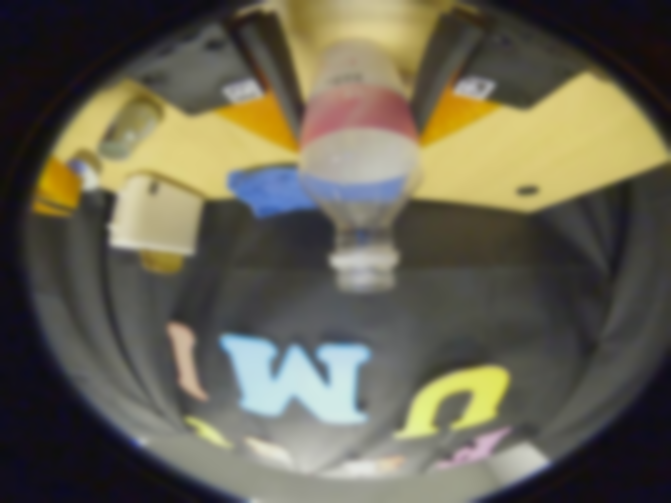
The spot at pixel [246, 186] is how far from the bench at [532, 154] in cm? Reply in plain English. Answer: It's about 52.5 cm.
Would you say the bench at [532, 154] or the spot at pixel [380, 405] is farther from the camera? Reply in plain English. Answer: The more distant is the spot at pixel [380, 405].
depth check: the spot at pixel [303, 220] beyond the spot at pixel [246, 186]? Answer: Yes
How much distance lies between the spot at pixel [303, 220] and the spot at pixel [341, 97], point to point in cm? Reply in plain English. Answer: That's roughly 44.8 cm.
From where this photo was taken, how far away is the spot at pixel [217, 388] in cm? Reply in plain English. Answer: Close to 50.6 cm.
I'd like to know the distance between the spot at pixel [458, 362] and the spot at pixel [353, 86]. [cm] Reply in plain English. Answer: About 65.0 cm apart.
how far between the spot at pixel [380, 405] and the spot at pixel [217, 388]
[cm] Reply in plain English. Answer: About 50.4 cm, straight-line.
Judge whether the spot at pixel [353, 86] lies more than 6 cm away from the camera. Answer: Yes
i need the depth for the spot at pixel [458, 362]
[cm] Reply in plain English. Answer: Estimated at 45.7 cm.
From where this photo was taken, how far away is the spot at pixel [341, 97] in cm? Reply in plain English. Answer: 8.6 cm, roughly.
